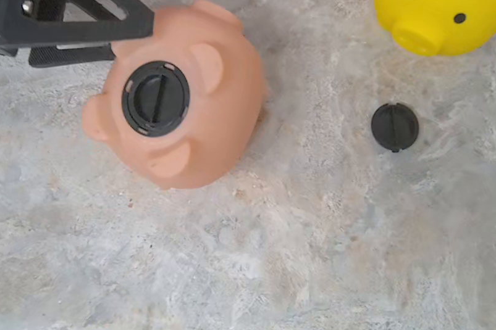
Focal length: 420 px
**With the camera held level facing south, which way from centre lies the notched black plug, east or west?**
East.

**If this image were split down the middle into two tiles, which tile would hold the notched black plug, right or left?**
Left.

